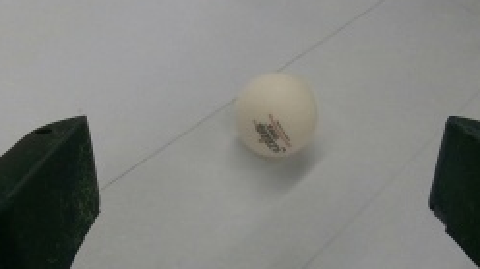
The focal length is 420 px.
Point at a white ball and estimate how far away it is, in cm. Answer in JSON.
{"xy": [275, 107], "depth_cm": 18.5}
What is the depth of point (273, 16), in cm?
28.4
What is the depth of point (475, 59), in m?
0.267
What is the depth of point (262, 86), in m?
0.191
